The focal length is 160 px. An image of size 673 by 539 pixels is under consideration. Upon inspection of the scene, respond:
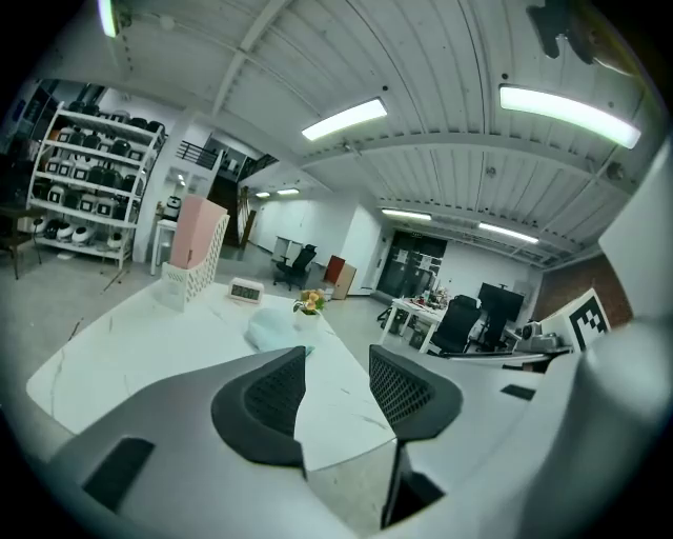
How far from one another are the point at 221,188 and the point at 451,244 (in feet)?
22.513

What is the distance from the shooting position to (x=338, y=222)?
3.744 m

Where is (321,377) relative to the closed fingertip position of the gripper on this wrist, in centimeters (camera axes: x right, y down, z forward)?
(-4.5, 20.6, 22.4)

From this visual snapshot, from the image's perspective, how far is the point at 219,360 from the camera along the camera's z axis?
26.3cm

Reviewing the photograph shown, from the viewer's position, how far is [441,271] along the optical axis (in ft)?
12.842

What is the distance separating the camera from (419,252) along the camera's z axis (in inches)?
168.25

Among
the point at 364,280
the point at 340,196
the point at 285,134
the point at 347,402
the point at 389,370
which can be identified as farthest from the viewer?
the point at 364,280

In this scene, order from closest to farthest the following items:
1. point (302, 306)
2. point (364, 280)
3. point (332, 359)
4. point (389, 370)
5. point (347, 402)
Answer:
point (389, 370), point (347, 402), point (332, 359), point (302, 306), point (364, 280)

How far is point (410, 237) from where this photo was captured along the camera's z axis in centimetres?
449.1

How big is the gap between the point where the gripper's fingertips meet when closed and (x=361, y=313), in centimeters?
336.5

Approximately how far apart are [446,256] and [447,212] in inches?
57.91

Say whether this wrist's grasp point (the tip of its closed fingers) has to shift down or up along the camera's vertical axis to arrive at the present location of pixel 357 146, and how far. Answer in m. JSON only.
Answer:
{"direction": "up", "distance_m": 1.951}

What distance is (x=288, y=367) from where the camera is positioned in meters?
0.083

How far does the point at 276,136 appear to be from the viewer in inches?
93.89

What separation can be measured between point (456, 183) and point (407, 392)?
126.15 inches

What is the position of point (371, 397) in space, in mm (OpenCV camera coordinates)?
(82, 303, 309)

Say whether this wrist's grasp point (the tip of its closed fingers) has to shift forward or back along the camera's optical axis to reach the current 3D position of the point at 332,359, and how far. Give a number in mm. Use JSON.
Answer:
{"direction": "forward", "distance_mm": 308}

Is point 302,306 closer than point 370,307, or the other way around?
point 302,306

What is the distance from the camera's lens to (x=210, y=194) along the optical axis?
3671 millimetres

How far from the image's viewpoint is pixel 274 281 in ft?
10.501

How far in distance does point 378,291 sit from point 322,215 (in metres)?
2.770

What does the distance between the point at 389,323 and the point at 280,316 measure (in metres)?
1.670

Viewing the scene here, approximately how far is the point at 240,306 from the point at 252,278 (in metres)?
2.825

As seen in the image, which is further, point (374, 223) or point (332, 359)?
point (374, 223)

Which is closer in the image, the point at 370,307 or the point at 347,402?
the point at 347,402

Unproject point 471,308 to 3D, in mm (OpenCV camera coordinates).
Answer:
(1940, 583, 1851)

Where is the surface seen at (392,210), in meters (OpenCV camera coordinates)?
(1.270, -1.338, 3.389)
